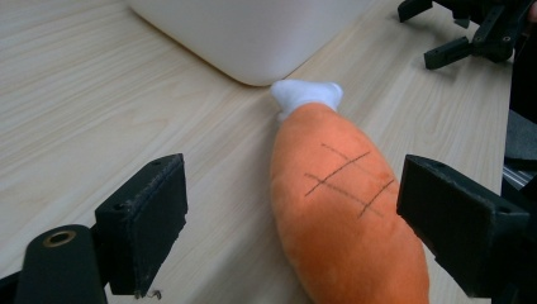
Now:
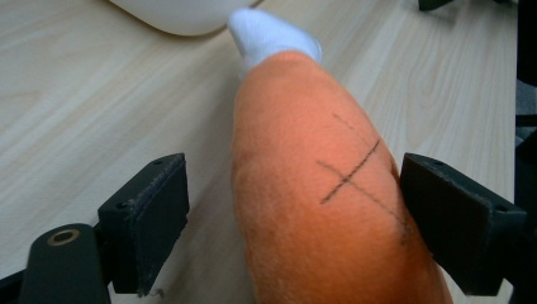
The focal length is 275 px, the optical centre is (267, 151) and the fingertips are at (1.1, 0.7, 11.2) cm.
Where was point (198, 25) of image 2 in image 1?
[262, 79]
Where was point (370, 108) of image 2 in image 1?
[385, 141]
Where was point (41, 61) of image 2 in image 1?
[167, 100]
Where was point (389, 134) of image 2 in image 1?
[399, 162]
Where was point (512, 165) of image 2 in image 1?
[499, 189]
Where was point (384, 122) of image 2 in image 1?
[395, 152]
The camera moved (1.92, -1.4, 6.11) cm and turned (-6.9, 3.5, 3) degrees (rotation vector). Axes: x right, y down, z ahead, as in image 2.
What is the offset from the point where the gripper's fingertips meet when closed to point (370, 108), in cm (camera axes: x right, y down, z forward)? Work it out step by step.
In image 1: (385, 141)
Lens distortion: small
Without the rotation = (385, 141) rotated by (6.9, -3.5, -3) degrees = (365, 102)
Disparity in y = 102 - 108 = -6 px, too small to triangulate
Depth ≈ 16.8 cm
Right of the camera = (x - centre x) · depth / focal length = (370 - 267) · 16.8 / 275 = 6.3 cm
Down from the camera = (y - centre y) · depth / focal length = (108 - 151) · 16.8 / 275 = -2.6 cm
Offset = (right, down, depth) - fingertips = (6.3, -2.6, 16.8) - (1.1, 0.7, 11.2) = (5.2, -3.3, 5.6) cm
Between the fingers? no
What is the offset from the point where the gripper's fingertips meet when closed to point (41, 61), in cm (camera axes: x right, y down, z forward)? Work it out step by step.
In image 1: (167, 100)
Lens distortion: small
Without the rotation = (167, 100) rotated by (6.9, -3.5, -3) degrees = (141, 69)
Disparity in x = 141 - 41 = 100 px
Pixels from centre = 141 - 267 = -126 px
Depth = (focal length · move right - pixels from centre · move ahead) / disparity = (275 · 1.92 - (-126) · 6.11) / 100 = (528 - (-769.86)) / 100 = 1297.86 / 100 = 13.0 cm
Right of the camera = (x - centre x) · depth / focal length = (41 - 267) · 13.0 / 275 = -10.7 cm
Down from the camera = (y - centre y) · depth / focal length = (61 - 151) · 13.0 / 275 = -4.3 cm
Offset = (right, down, depth) - fingertips = (-10.7, -4.3, 13.0) - (1.1, 0.7, 11.2) = (-11.8, -5.0, 1.8) cm
Between the fingers? no
